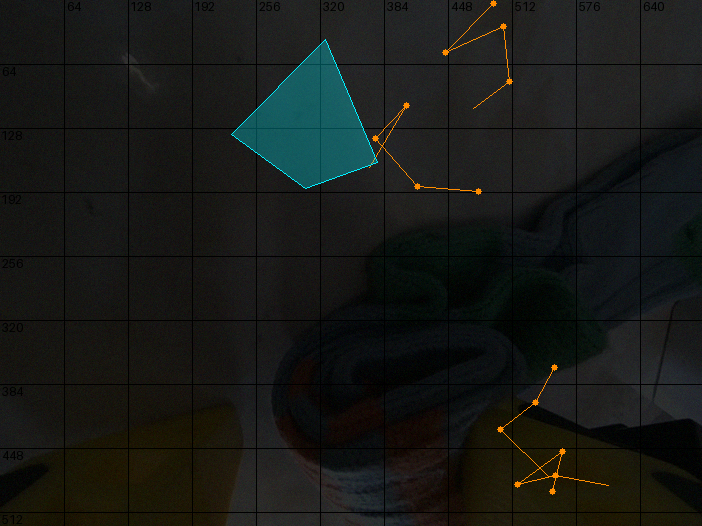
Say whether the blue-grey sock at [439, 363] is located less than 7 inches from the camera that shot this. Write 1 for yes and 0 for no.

1

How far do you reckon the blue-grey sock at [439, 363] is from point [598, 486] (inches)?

about 1.3 inches

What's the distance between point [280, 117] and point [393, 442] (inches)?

about 2.2 inches

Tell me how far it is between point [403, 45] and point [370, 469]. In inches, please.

about 2.8 inches

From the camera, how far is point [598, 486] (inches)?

about 2.4 inches

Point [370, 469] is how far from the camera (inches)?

about 2.9 inches

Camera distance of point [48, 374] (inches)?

about 2.5 inches

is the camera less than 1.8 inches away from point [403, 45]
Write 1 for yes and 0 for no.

0

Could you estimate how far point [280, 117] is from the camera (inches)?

about 2.4 inches

